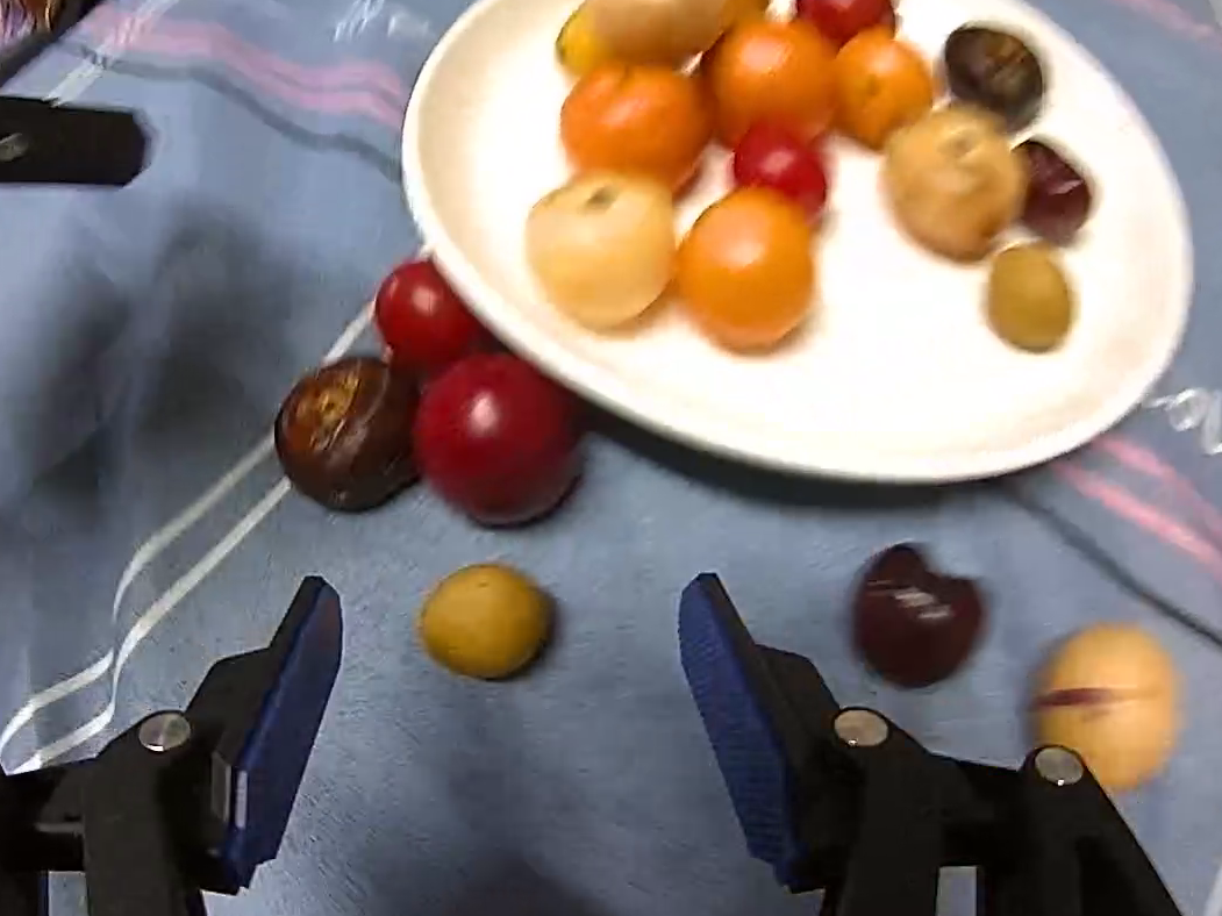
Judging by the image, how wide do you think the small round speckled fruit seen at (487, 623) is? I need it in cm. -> Roughly 2.6 cm.
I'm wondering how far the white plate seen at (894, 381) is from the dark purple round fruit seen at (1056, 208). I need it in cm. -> I'd say 8.3 cm.
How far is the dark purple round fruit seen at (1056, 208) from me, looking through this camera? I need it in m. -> Looks like 0.162 m.
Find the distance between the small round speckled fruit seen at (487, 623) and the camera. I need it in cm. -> About 14.3 cm from the camera.
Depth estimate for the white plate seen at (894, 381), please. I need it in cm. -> I'd say 16.6 cm.
